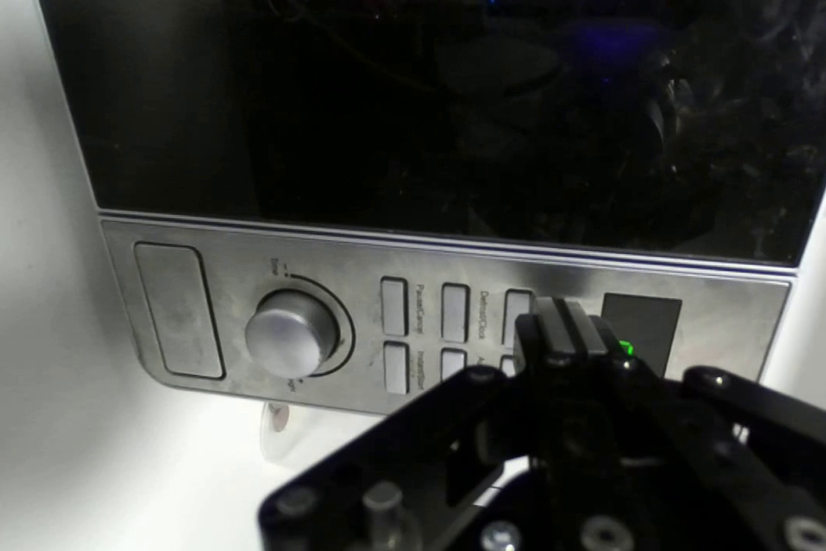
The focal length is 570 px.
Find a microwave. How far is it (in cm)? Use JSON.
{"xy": [390, 160], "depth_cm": 17.7}
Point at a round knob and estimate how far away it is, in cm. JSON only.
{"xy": [293, 324], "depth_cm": 19.5}
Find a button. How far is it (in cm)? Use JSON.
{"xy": [453, 291], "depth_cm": 19.2}
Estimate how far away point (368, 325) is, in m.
0.203
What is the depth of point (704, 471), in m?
0.086
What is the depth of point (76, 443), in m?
0.238
